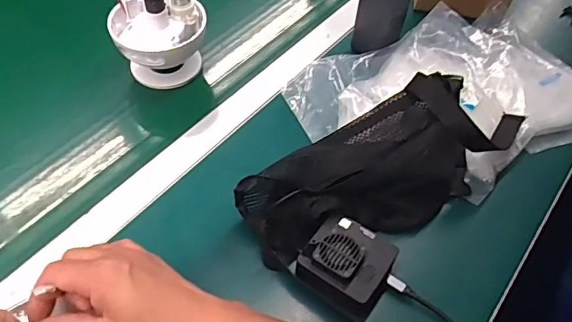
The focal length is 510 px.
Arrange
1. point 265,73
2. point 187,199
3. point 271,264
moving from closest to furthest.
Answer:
point 271,264, point 187,199, point 265,73

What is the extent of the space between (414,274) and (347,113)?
198 mm

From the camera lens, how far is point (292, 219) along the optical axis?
490 millimetres

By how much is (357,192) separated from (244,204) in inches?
4.38

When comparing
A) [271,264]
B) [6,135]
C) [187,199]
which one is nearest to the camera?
[271,264]

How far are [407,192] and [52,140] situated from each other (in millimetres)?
660

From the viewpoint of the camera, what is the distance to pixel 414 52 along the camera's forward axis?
0.63 meters

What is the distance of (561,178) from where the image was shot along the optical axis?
20.63 inches

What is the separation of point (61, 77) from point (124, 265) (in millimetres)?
611

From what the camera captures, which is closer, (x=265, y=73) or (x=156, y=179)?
(x=156, y=179)

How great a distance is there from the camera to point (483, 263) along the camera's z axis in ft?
1.67

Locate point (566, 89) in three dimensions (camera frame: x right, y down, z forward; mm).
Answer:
(333, -85, 601)

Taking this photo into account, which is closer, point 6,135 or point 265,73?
point 265,73

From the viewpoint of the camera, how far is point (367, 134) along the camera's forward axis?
1.686ft

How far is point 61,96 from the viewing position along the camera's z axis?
2.885 feet

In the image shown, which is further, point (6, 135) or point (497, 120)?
point (6, 135)

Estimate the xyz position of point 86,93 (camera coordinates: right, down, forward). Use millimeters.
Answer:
(-353, -119, 898)

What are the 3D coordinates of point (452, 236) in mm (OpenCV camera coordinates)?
(175, 79, 532)

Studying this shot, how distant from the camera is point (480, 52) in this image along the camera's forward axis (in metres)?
0.63

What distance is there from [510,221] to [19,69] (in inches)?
29.80

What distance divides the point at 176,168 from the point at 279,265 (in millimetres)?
172

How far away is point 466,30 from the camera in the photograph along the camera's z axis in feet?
2.11

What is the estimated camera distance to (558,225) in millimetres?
862
